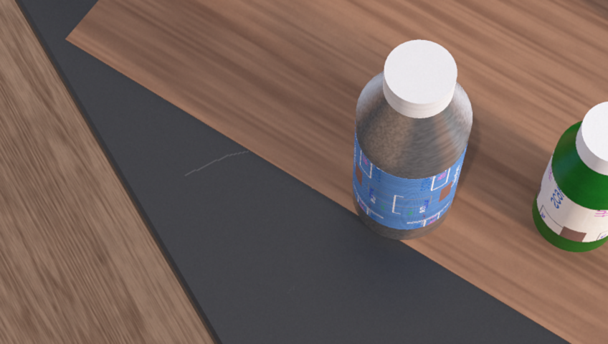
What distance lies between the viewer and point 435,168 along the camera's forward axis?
49.6cm

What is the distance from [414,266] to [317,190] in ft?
0.208

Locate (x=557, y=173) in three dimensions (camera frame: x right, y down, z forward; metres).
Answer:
(0.116, 0.001, 0.518)

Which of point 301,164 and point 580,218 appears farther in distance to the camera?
point 301,164

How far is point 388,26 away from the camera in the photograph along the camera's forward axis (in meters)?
0.624

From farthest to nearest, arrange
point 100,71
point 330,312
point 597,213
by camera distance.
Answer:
point 100,71 → point 330,312 → point 597,213

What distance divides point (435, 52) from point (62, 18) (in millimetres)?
251

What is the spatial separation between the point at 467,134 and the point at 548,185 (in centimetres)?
6.2

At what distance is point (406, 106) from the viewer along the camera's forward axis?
1.530ft

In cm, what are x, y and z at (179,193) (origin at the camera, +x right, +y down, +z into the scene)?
(-6.4, 1.1, 58.7)

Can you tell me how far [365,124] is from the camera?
0.495m

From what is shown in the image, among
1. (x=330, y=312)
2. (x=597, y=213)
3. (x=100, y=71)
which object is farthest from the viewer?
(x=100, y=71)

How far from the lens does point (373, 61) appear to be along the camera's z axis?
0.616 metres

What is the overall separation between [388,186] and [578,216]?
91 mm

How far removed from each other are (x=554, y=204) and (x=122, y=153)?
22.3cm

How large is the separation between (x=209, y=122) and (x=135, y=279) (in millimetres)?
827

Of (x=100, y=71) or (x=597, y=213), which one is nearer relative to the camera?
(x=597, y=213)

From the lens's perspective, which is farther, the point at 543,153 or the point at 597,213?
the point at 543,153

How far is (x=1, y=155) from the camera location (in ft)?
4.830

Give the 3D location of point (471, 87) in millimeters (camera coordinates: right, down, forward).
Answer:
(90, -45, 608)

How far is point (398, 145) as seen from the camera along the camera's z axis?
48.7 cm

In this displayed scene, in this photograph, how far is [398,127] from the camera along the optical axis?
48.1 cm

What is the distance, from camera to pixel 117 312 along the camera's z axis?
1382mm
